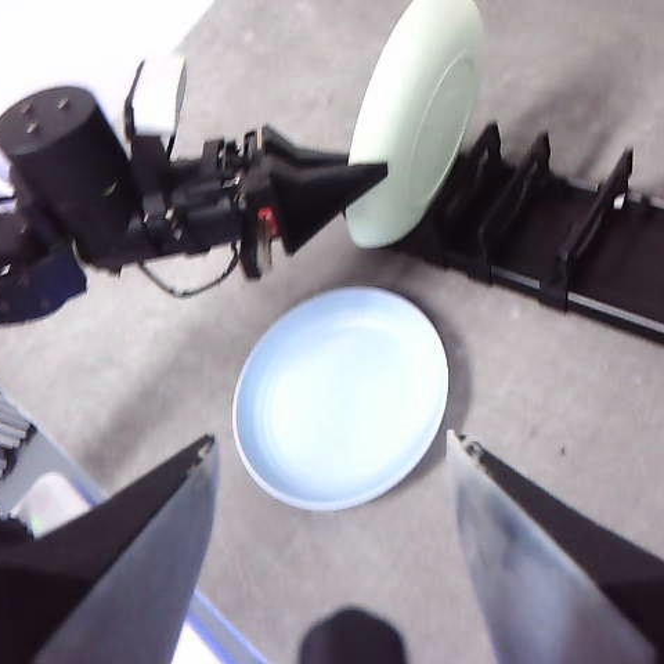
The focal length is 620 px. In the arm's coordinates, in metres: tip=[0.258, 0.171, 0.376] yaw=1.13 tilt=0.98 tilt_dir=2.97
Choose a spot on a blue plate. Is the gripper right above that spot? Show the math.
Blue plate: pixel (340, 394)
Spot straight below the gripper: (539, 651)
Gap right in the picture ≈ -0.138 m
Gap up in the picture ≈ 0.204 m
Picture right, in the arm's axes = (cos(yaw), sin(yaw)) = (cos(1.13), sin(1.13)) = (0.427, 0.904)
Picture up, in the arm's axes = (-sin(yaw), cos(yaw)) = (-0.904, 0.427)
Move = gap right × picture right + gap up × picture up = -0.138 × (0.427, 0.904) + 0.204 × (-0.904, 0.427) = (-0.243, -0.038) m
Goal = tip + move = (0.258, 0.171) + (-0.243, -0.038) = (0.015, 0.133) m
Length of the move = √((-0.243)² + (-0.038)²) = 0.246 m
Lined up (within 0.02 m)? 0.246 ≥ 0.02, so no
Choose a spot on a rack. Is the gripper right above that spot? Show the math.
Rack: pixel (638, 264)
Spot straight below the gripper: (539, 651)
Gap right in the picture ≈ 0.119 m
Gap up in the picture ≈ 0.267 m
Picture right, in the arm's axes = (cos(yaw), sin(yaw)) = (cos(1.13), sin(1.13)) = (0.427, 0.904)
Picture up, in the arm's axes = (-sin(yaw), cos(yaw)) = (-0.904, 0.427)
Move = gap right × picture right + gap up × picture up = 0.119 × (0.427, 0.904) + 0.267 × (-0.904, 0.427) = (-0.191, 0.222) m
Goal = tip + move = (0.258, 0.171) + (-0.191, 0.222) = (0.067, 0.393) m
Length of the move = √((-0.191)² + 0.222²) = 0.293 m
Lined up (within 0.02 m)? 0.293 ≥ 0.02, so no
